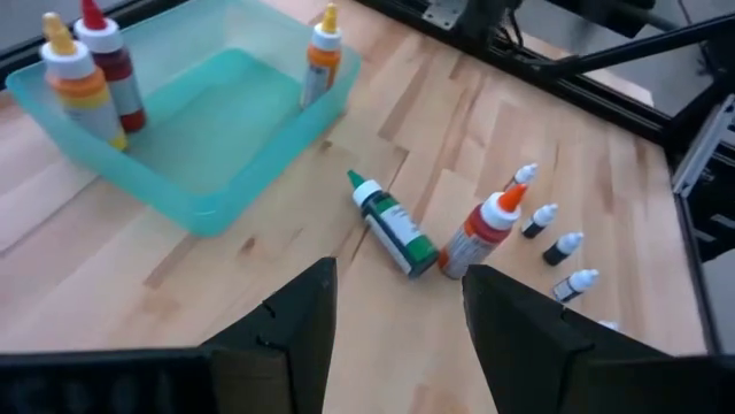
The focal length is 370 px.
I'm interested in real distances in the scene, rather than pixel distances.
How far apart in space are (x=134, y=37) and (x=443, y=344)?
0.390 meters

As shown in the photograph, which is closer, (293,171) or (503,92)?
(293,171)

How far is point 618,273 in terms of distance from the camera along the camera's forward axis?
40.6cm

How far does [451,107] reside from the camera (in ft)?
1.666

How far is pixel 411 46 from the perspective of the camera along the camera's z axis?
0.574 meters

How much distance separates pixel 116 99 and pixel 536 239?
1.400ft

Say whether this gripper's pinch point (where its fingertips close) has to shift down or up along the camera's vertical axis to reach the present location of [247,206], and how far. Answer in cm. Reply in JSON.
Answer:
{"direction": "up", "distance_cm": 2.3}

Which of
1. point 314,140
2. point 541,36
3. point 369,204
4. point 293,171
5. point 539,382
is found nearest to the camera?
point 539,382

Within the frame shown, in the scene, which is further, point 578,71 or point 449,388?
point 578,71

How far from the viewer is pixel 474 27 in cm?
58.1

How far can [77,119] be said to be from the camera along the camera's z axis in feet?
0.928

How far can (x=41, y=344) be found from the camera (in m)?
0.236

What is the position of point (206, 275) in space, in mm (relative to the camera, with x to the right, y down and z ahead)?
(-129, 51, 290)

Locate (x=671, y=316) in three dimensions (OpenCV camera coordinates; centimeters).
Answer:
(31.8, 11.2, 38.9)

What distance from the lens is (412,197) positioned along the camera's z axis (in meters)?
0.393

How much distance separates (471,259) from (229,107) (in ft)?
0.972

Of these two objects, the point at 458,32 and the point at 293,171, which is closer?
the point at 293,171

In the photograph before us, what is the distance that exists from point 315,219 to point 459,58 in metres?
0.401

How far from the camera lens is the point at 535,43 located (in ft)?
2.212

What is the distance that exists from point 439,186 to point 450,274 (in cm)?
11.2

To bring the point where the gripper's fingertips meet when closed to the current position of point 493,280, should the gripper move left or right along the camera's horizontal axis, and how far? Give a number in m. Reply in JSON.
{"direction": "right", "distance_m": 0.020}

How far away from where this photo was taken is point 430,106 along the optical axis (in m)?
0.495

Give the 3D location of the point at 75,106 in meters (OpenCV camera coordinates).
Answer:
(-0.222, -0.078, 0.276)

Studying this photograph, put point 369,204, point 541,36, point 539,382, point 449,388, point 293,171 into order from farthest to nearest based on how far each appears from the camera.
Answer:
point 541,36 > point 293,171 > point 369,204 > point 449,388 > point 539,382

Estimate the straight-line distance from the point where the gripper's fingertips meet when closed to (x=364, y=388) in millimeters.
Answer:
196

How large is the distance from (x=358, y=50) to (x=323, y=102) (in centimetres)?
21.1

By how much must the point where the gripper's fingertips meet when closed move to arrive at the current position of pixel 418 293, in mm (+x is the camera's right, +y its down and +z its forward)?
(32, 54, 218)
